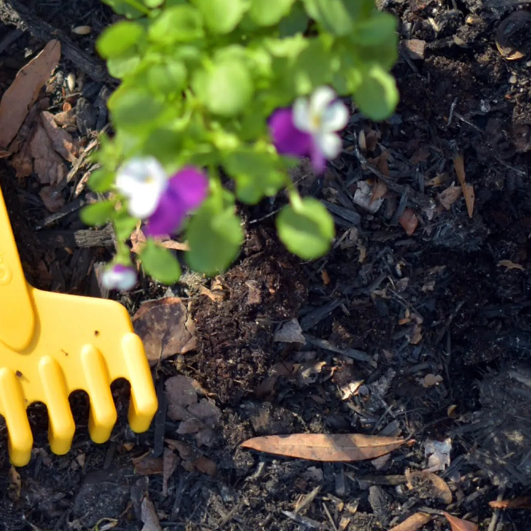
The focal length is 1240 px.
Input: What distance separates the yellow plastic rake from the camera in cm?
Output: 51.1
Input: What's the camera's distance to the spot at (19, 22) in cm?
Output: 53.4
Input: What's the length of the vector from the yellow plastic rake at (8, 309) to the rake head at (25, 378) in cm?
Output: 3.0
